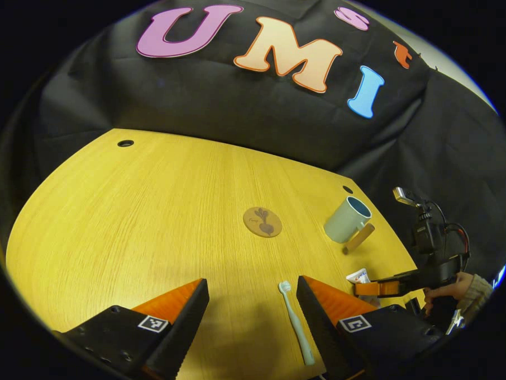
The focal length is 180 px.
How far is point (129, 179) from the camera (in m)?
0.316
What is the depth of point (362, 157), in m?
0.775
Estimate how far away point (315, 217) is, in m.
0.447
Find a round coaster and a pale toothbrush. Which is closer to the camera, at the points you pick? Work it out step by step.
Round coaster: at (263, 223), depth: about 36.1 cm
Pale toothbrush: at (285, 287), depth: about 25.1 cm
Compare the depths: 25.1 < 36.1
Closer: pale toothbrush
